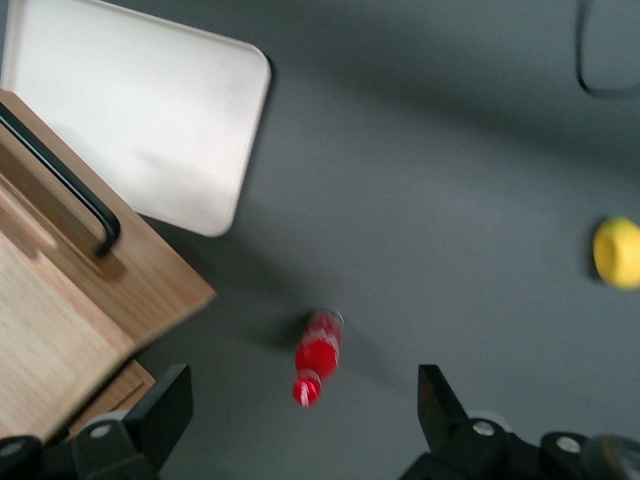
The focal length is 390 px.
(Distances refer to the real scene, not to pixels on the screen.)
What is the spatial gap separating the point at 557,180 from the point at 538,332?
0.213 meters

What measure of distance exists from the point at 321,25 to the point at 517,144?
30.3 cm

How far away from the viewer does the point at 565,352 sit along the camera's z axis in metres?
0.542

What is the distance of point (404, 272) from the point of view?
0.550 m

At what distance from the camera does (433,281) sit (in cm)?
54.7

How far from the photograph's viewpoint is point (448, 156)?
517 mm

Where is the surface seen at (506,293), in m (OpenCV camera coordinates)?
(0.255, 0.074, 0.538)

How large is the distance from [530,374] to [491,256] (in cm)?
18.6

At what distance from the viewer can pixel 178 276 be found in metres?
0.378

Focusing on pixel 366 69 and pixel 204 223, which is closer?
pixel 366 69

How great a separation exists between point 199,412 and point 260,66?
1.786 ft

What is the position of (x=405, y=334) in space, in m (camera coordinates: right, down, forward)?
(0.119, 0.138, 0.565)

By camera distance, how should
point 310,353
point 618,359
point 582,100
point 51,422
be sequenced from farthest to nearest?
1. point 618,359
2. point 582,100
3. point 310,353
4. point 51,422

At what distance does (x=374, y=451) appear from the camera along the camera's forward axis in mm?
603

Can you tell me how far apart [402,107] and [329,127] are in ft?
0.331

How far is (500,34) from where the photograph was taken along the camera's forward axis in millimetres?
485

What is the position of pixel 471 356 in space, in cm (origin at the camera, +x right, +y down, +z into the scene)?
(21.4, 16.9, 55.9)

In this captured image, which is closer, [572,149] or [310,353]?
[310,353]

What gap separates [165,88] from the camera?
0.544 metres

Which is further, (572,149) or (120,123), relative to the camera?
(120,123)

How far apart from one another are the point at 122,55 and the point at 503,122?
0.534 meters

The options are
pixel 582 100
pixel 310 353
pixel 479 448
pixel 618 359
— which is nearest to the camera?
pixel 479 448

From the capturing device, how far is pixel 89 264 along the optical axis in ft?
0.959
